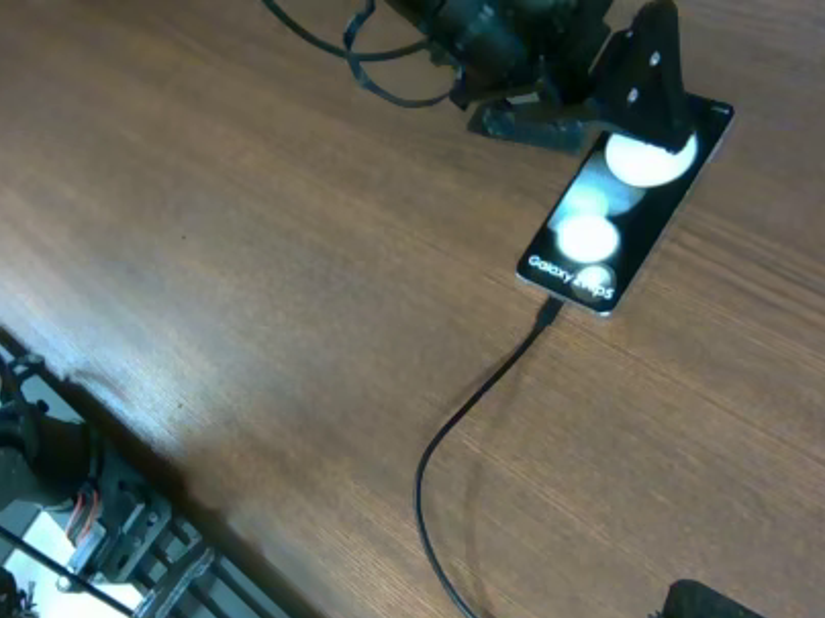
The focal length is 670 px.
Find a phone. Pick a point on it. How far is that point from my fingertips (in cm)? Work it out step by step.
Where the fingertips would meet: pixel (343, 608), depth ≈ 9.5 cm
Phone: pixel (603, 227), depth ≈ 43.5 cm
Ahead = object depth − fingertip depth = 43.5 − 9.5 = 34.0 cm
Right of the fingertips ≈ 17.0 cm
Down from the fingertips ≈ -12.6 cm
Distance = √(ahead² + right² + down²) = √(34.0² + 17.0² + (-12.6)²) = 40.0 cm
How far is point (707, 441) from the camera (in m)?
0.381
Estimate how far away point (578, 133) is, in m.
0.455
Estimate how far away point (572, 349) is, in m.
0.424
